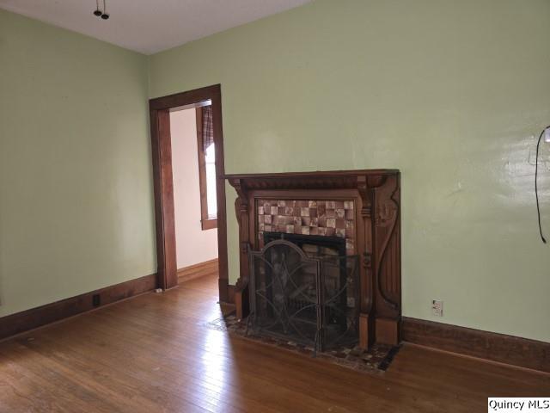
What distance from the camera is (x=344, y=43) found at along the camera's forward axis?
2840 mm

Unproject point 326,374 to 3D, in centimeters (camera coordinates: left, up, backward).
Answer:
(-33, -106, -235)

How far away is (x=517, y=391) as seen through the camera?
2.10 metres

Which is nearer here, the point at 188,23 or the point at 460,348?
the point at 460,348

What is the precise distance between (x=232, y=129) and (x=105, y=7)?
1397mm

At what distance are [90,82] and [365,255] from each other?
303 centimetres

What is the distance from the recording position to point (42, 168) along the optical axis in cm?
323

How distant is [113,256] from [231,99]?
201 centimetres

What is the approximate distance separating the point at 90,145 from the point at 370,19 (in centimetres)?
276

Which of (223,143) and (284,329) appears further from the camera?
(223,143)

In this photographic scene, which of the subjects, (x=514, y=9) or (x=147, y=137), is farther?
(x=147, y=137)

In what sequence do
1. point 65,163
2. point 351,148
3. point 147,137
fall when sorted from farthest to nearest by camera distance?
point 147,137 → point 65,163 → point 351,148

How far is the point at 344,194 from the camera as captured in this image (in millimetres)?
2834

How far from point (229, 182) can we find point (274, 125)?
64cm

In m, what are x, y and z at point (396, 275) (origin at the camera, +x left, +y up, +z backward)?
(-0.90, -0.51, -2.75)

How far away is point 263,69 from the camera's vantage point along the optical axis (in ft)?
10.8

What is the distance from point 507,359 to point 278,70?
2734 mm

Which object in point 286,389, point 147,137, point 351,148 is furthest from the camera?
point 147,137

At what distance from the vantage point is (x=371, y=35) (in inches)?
107

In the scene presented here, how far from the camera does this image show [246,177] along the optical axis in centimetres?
312

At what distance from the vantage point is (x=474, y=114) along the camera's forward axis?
2.39 metres

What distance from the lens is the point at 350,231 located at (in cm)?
284

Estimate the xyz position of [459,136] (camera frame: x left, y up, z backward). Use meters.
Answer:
(-1.22, 0.46, -2.45)
